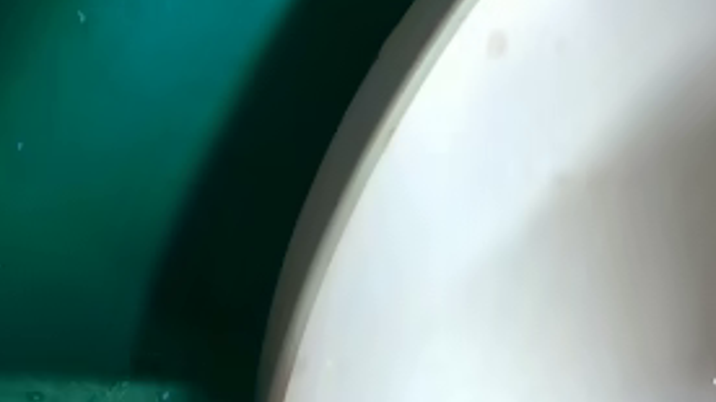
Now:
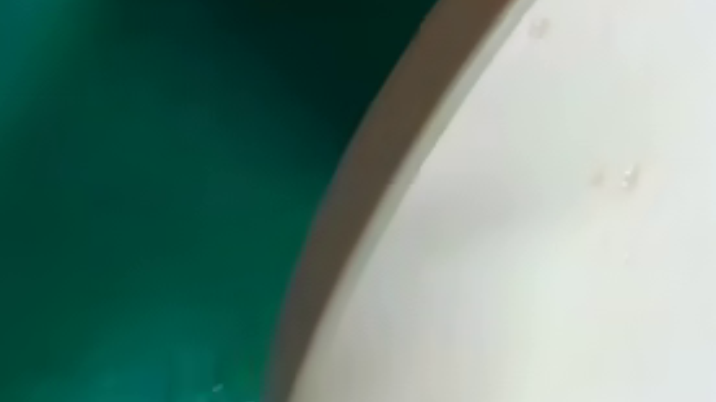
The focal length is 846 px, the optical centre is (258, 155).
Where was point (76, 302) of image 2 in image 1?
[1, 104]
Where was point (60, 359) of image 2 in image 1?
out of view
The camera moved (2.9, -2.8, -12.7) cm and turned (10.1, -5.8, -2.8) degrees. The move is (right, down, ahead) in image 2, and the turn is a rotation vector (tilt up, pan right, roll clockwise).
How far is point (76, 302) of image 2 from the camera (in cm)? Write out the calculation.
In image 1: (1, 104)
Lens distortion: small
With the camera's turn undone = (1, 104) rotated by (-10.1, 5.8, 2.8) degrees = (91, 243)
Shift in y = 243 - 302 = -59 px
Pixels from centre = 243 - 155 = 88 px
Depth = (focal length * move down - pixels from centre * move ahead) / shift = (846 * (-2.8) - 88 * (-12.7)) / (-59) = (-2368.8 - (-1117.6)) / (-59) = -1251.2 / (-59) = 21.2 cm
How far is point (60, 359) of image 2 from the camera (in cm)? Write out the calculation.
In image 1: out of view, so can't triangulate
Depth by eye ≈ 21.7 cm
